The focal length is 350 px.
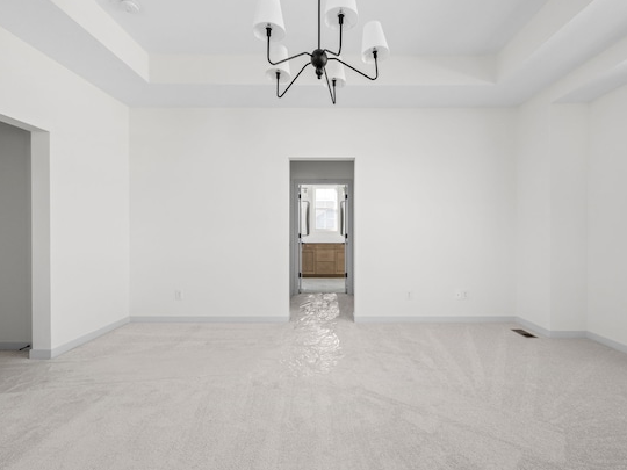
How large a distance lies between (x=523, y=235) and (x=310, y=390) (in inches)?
131

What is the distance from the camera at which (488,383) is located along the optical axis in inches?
101

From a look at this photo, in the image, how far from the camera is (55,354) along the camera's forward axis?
3.21m

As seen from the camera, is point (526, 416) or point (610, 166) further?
point (610, 166)

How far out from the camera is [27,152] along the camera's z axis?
3.36 m

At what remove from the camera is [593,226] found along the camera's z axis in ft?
11.9

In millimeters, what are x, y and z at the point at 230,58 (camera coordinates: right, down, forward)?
(-879, -1874, 3691)

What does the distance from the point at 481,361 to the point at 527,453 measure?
4.30ft

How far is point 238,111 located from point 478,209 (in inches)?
129

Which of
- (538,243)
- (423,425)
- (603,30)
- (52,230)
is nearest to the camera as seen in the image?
(423,425)

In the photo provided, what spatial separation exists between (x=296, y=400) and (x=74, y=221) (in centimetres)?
282

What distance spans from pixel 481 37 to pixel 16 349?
543 cm

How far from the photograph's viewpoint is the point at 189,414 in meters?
2.16

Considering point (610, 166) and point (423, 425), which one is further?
point (610, 166)

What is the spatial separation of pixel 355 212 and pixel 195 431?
9.86 ft

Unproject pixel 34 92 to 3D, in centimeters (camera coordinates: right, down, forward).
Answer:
(-235, -121, 296)

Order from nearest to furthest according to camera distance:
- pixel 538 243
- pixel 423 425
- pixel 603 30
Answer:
pixel 423 425
pixel 603 30
pixel 538 243

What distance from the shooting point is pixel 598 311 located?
141 inches

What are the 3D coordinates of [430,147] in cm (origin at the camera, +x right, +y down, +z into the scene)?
(147, -110, 435)

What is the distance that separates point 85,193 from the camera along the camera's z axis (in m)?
3.62

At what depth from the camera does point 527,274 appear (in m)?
4.13

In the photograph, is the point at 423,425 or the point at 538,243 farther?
the point at 538,243

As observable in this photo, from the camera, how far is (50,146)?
316cm
